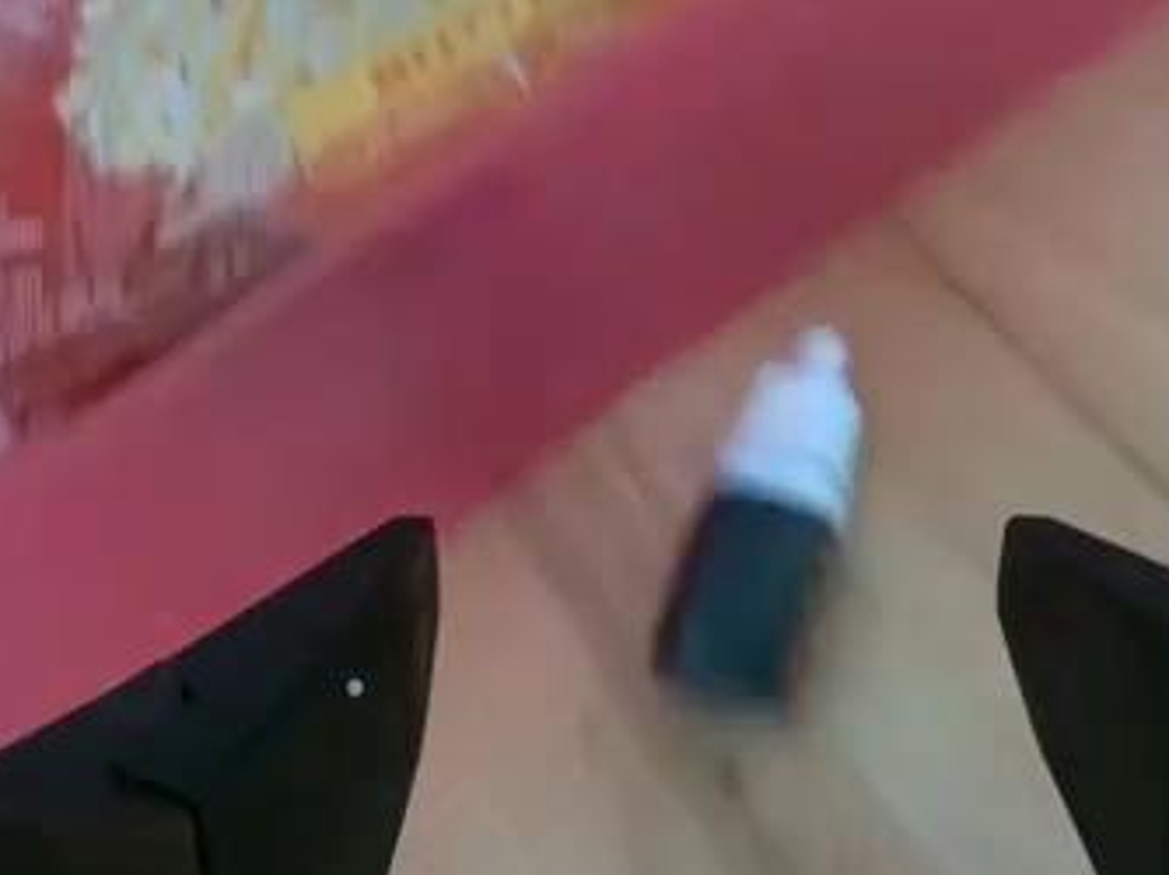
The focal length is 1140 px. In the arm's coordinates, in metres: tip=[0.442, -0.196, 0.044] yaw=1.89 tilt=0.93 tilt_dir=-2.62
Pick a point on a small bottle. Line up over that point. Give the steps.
Small bottle: pixel (768, 526)
Spot straight below the gripper: (765, 652)
Gap right in the picture ≈ 0.002 m
Gap up in the picture ≈ 0.015 m
Picture right, in the arm's axes = (cos(yaw), sin(yaw)) = (cos(1.89), sin(1.89)) = (-0.314, 0.949)
Picture up, in the arm's axes = (-sin(yaw), cos(yaw)) = (-0.949, -0.314)
Move = gap right × picture right + gap up × picture up = 0.002 × (-0.314, 0.949) + 0.015 × (-0.949, -0.314) = (-0.015, -0.003) m
New position = tip + move = (0.442, -0.196) + (-0.015, -0.003) = (0.427, -0.199) m
Length of the move = √((-0.015)² + (-0.003)²) = 0.015 m
Already lined up (within 0.02 m)? 0.015 < 0.02, so yes
